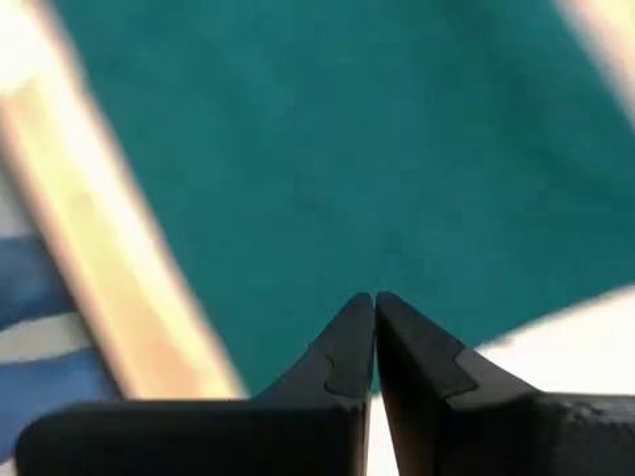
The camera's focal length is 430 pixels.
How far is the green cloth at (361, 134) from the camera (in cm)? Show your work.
Physical span ≈ 22.4 cm
Opposite edges: (159, 216), (580, 47)
Span in pixels = √((580 − 159)² + (216 − 47)²) = 454 px
Distance = focal length × physical span ÷ span in pixels = 430 × 22.4 ÷ 454 = 21.2 cm
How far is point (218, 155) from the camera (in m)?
0.232
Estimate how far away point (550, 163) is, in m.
0.174
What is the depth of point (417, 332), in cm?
8.0
